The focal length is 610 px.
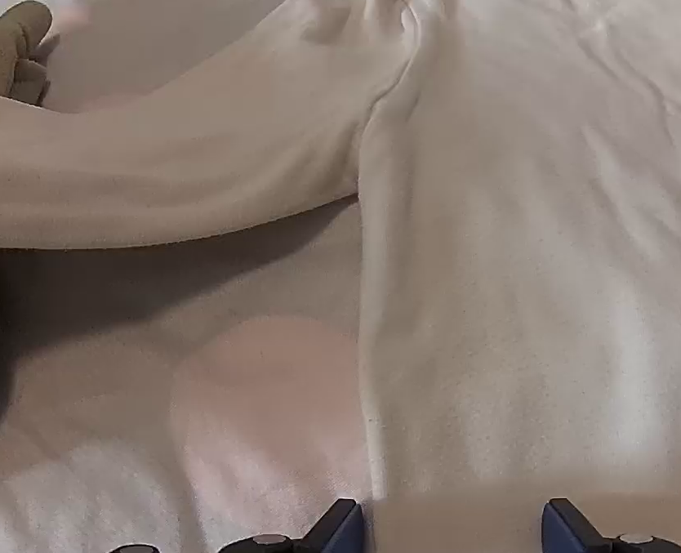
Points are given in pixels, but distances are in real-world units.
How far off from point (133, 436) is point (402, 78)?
17.7cm

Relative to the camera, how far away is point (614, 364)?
0.563ft

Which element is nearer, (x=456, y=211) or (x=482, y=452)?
(x=482, y=452)

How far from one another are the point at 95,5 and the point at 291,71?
227mm

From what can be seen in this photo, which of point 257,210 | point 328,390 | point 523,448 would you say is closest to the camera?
point 523,448

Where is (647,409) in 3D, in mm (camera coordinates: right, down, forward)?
(90, 38, 161)

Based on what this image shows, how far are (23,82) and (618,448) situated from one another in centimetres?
34.8

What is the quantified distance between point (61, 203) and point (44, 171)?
0.015 m

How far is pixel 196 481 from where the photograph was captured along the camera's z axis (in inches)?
6.90

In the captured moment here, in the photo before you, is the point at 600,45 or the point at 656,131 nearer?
the point at 656,131

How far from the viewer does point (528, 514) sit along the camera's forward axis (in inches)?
5.93

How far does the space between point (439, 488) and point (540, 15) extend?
260mm

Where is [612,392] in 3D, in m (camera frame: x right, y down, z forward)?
(0.081, 0.034, 0.167)

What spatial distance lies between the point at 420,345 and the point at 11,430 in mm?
150

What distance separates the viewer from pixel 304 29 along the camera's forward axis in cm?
30.1

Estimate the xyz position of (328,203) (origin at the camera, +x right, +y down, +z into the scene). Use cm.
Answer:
(-0.5, -2.8, 23.3)

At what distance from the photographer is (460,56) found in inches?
10.88

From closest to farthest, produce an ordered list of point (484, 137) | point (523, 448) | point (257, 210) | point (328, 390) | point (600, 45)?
1. point (523, 448)
2. point (328, 390)
3. point (257, 210)
4. point (484, 137)
5. point (600, 45)

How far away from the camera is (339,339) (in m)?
0.196

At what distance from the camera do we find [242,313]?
20.9cm

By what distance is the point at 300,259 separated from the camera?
0.719 feet

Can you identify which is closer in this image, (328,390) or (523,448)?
(523,448)

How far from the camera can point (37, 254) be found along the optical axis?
0.805 feet
